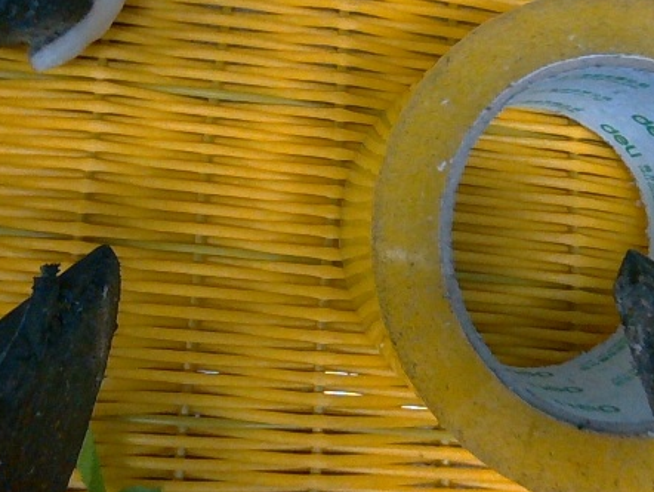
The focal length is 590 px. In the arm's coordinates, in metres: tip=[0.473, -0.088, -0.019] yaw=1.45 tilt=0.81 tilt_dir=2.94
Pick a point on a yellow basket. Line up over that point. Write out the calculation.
Yellow basket: at (194, 145)
Spot straight below the gripper: (320, 295)
Error right in the picture: about -0.036 m
Error up in the picture: about 0.040 m
Picture right, in the arm's axes = (cos(yaw), sin(yaw)) = (cos(1.45), sin(1.45)) = (0.121, 0.993)
Picture up, in the arm's axes = (-sin(yaw), cos(yaw)) = (-0.993, 0.121)
Move = error right * picture right + error up * picture up = -0.036 * (0.121, 0.993) + 0.040 * (-0.993, 0.121) = (-0.044, -0.031) m
New position = tip + move = (0.473, -0.088) + (-0.044, -0.031) = (0.429, -0.119) m
Distance to move = sqrt((-0.044)^2 + (-0.031)^2) = 0.054 m
Already lined up (within 0.02 m)? 0.054 >= 0.02, so no
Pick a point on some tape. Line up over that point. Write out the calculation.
Tape: at (651, 73)
Spot straight below the gripper: (320, 295)
Error right in the picture: about 0.067 m
Error up in the picture: about 0.046 m
Picture right, in the arm's axes = (cos(yaw), sin(yaw)) = (cos(1.45), sin(1.45)) = (0.121, 0.993)
Picture up, in the arm's axes = (-sin(yaw), cos(yaw)) = (-0.993, 0.121)
Move = error right * picture right + error up * picture up = 0.067 * (0.121, 0.993) + 0.046 * (-0.993, 0.121) = (-0.038, 0.072) m
New position = tip + move = (0.473, -0.088) + (-0.038, 0.072) = (0.435, -0.016) m
Distance to move = sqrt((-0.038)^2 + 0.072^2) = 0.081 m
Already lined up (within 0.02 m)? 0.081 >= 0.02, so no
